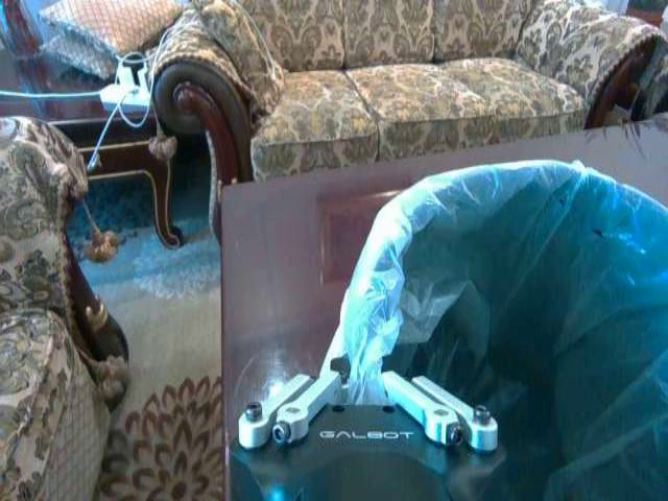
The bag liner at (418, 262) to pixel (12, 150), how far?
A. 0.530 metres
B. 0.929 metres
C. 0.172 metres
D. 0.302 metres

B

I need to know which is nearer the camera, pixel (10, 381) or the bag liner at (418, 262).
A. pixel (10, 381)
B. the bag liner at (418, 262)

B

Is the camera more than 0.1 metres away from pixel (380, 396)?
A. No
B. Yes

B

